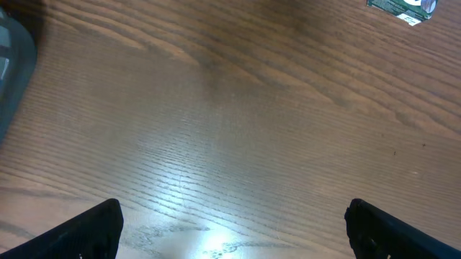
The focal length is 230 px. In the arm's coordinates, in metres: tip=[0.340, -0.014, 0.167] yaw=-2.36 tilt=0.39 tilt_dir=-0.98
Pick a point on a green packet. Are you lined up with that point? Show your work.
Green packet: at (413, 11)
Spot straight below the gripper: (218, 148)
Error right in the image: about 0.206 m
Error up in the image: about 0.154 m
Image right, in the arm's axes = (cos(yaw), sin(yaw)) = (cos(-2.36), sin(-2.36)) = (-0.710, -0.704)
Image up, in the arm's axes = (-sin(yaw), cos(yaw)) = (0.704, -0.710)
Move = error right * image right + error up * image up = 0.206 * (-0.710, -0.704) + 0.154 * (0.704, -0.710) = (-0.038, -0.254) m
Goal = tip + move = (0.340, -0.014) + (-0.038, -0.254) = (0.302, -0.268) m
Length of the move = sqrt((-0.038)^2 + (-0.254)^2) = 0.257 m
Lined up (within 0.02 m)? 0.257 >= 0.02, so no
